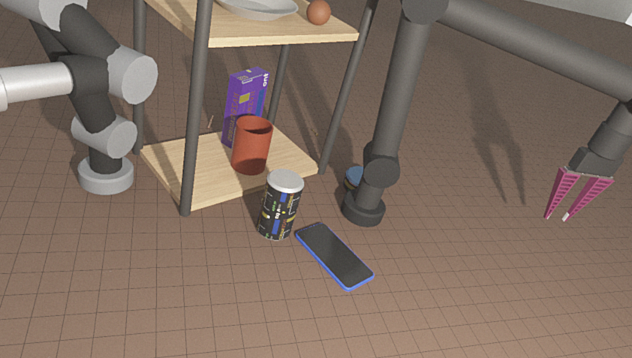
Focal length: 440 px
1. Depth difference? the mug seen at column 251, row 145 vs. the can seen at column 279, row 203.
12.8cm.
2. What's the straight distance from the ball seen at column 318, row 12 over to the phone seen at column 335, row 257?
43.8cm.
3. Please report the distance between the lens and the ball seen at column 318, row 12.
77.8cm.
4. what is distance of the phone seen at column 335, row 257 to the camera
80.6cm.
